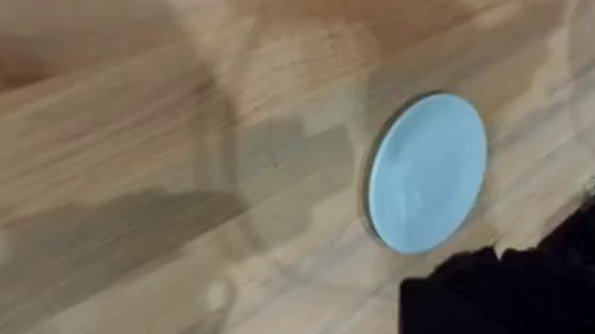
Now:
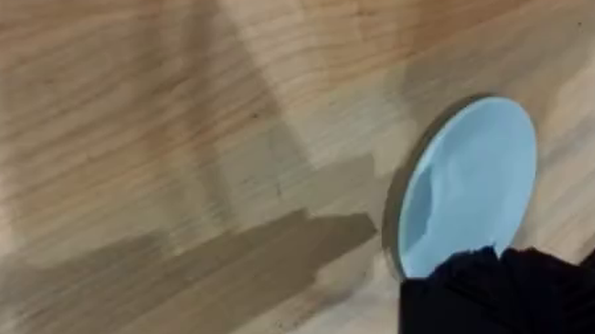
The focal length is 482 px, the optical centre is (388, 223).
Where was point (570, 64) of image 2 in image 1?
[513, 66]
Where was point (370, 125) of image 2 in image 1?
[342, 115]
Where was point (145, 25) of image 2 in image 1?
[185, 52]
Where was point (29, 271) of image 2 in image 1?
[115, 208]
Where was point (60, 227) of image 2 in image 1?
[133, 180]
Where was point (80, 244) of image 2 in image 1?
[145, 192]
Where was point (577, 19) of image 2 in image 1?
[515, 30]
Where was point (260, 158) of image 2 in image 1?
[261, 138]
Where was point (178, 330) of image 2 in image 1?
[206, 259]
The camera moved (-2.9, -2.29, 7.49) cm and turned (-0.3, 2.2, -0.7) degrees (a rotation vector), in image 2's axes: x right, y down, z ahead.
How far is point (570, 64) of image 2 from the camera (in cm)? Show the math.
Match in image 1: (513, 66)
Lens distortion: small
With the camera's turn undone = (513, 66) rotated by (0.3, -2.2, 0.7) degrees = (496, 66)
Shift in x = 496 − 570 = -74 px
Pixels from centre = 496 − 388 = 108 px
Depth = (focal length × move right − pixels from centre × move ahead) / shift = (482 × (-2.9) − 108 × 7.49) / (-74) = (-1397.8 − 808.92) / (-74) = -2206.72 / (-74) = 29.8 cm
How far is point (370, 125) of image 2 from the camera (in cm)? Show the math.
Match in image 1: (342, 115)
Lens distortion: small
With the camera's turn undone = (342, 115) rotated by (0.3, -2.2, 0.7) degrees = (325, 111)
Shift in x = 325 − 370 = -45 px
Pixels from centre = 325 − 388 = -63 px
Depth = (focal length × move right − pixels from centre × move ahead) / shift = (482 × (-2.9) − (-63) × 7.49) / (-45) = (-1397.8 − (-471.87)) / (-45) = -925.93 / (-45) = 20.6 cm
